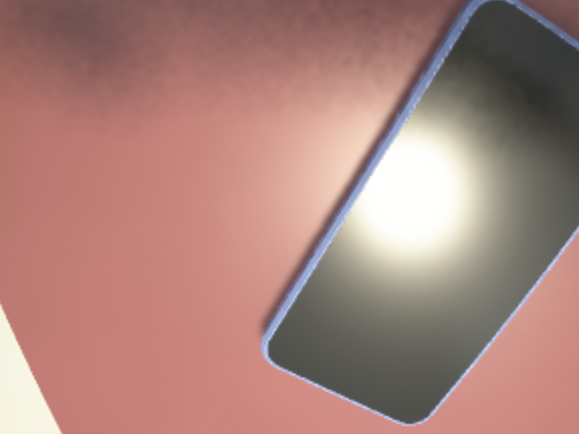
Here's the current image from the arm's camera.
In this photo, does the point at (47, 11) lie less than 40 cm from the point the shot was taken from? Yes
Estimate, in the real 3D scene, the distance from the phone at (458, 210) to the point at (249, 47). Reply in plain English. The point at (249, 47) lies at a distance from the phone at (458, 210) of about 7.9 cm.
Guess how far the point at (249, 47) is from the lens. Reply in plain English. The image puts the point at (249, 47) at a depth of 19.4 cm.
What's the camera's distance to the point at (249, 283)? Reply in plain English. From the viewpoint of this photo, the point at (249, 283) is 22.5 cm away.
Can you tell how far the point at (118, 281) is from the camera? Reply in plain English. Seen from the camera, the point at (118, 281) lies at a depth of 22.7 cm.
